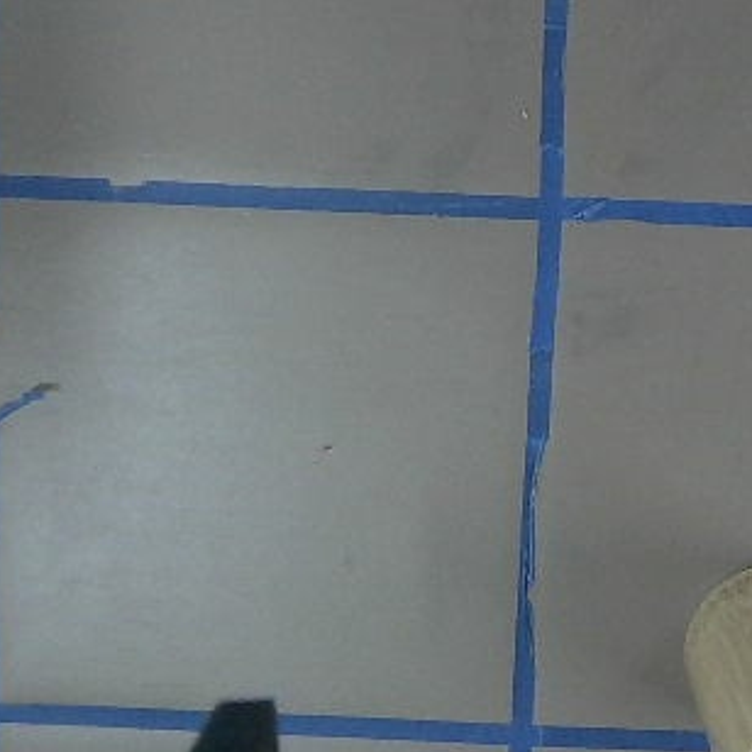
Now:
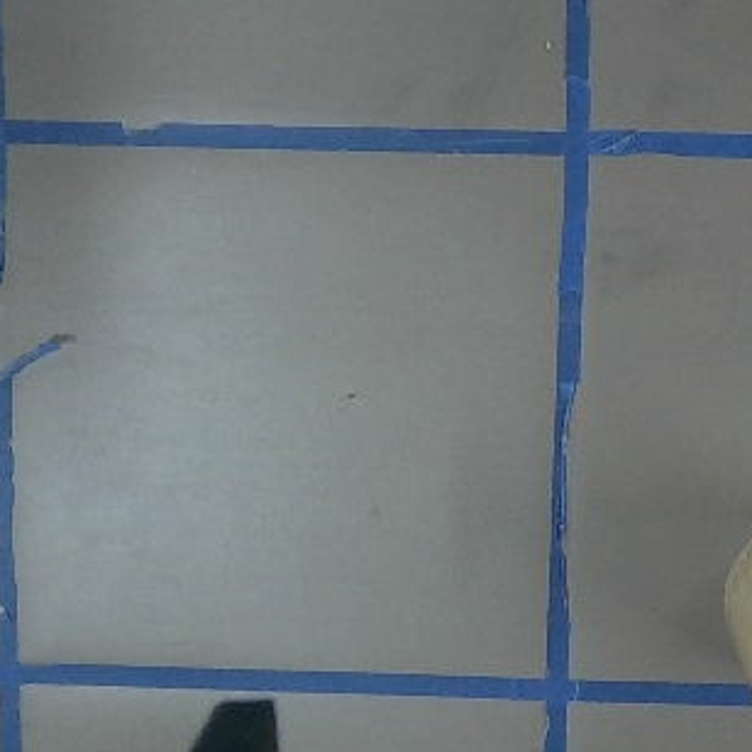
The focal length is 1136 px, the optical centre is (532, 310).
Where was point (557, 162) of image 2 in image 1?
[531, 226]
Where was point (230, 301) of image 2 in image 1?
[211, 354]
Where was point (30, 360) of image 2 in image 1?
[14, 408]
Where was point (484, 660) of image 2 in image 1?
[451, 705]
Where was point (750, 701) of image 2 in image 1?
[707, 749]
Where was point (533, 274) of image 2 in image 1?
[505, 334]
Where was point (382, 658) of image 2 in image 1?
[352, 702]
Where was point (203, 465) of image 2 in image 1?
[181, 512]
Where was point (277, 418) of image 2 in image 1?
[254, 468]
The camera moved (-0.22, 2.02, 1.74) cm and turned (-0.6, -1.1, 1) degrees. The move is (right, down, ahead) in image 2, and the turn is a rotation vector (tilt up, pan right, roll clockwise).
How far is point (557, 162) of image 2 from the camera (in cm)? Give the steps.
Match in image 1: (531, 226)
Lens distortion: small
Without the rotation = (531, 226) rotated by (0.6, 1.1, -1) degrees = (551, 214)
Shift in y = 214 − 162 = 52 px
Pixels from centre = 214 − 310 = -96 px
Depth = (focal length × move down − pixels from centre × move ahead) ÷ shift = (1136 × 2.02 − (-96) × 1.74) ÷ 52 = (2294.72 − (-167.04)) ÷ 52 = 2461.76 ÷ 52 = 47.3 cm
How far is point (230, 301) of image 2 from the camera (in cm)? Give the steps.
Match in image 1: (211, 354)
Lens distortion: small
Without the rotation = (211, 354) rotated by (0.6, 1.1, -1) degrees = (235, 347)
Shift in y = 347 − 301 = 46 px
Pixels from centre = 347 − 310 = 37 px
Depth = (focal length × move down − pixels from centre × move ahead) ÷ shift = (1136 × 2.02 − 37 × 1.74) ÷ 46 = (2294.72 − 64.38) ÷ 46 = 2230.34 ÷ 46 = 48.5 cm
